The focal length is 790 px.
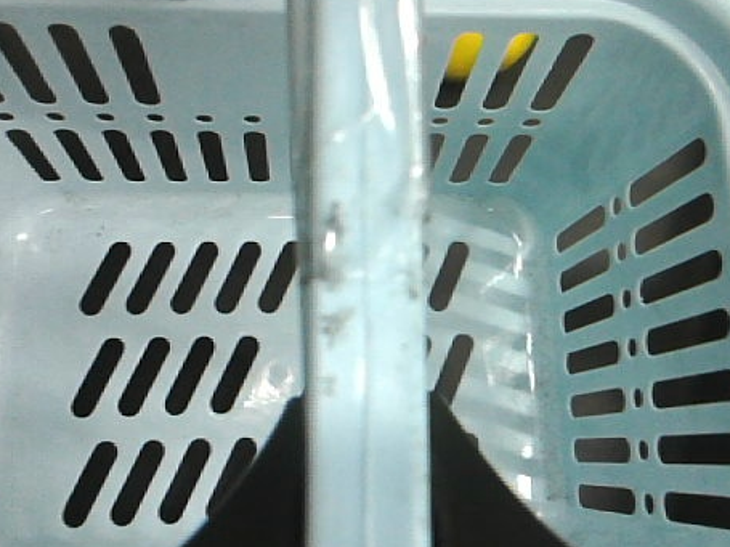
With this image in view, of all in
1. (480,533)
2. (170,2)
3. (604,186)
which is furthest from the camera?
(604,186)

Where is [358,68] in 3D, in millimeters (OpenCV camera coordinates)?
(-1, -23, 90)

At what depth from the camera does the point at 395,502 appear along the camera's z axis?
83 millimetres

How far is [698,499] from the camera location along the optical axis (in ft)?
0.79

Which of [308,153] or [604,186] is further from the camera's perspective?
[604,186]

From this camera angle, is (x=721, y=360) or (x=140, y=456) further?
(x=140, y=456)

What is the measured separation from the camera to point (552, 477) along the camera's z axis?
0.32 metres

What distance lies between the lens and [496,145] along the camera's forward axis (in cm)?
29.4

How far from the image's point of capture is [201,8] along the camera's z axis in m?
0.21

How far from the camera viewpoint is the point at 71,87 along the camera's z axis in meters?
0.25

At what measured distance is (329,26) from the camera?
0.09 m

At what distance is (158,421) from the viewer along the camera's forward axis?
0.32m

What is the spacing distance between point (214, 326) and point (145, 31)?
14.3 centimetres

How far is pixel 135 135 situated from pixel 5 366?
0.11 meters

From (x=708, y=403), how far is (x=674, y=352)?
0.02m

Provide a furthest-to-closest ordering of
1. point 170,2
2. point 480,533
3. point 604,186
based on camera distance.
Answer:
point 604,186 > point 170,2 > point 480,533

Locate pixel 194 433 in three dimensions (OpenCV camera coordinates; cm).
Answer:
(-6.8, 6.4, 32.1)

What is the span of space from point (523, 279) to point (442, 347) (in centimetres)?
4.5

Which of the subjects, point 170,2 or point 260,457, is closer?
point 260,457

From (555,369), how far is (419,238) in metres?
0.25

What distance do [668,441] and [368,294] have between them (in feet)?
0.65

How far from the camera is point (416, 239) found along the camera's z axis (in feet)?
0.30

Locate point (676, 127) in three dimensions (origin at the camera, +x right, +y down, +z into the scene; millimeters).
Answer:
(90, -42, 231)
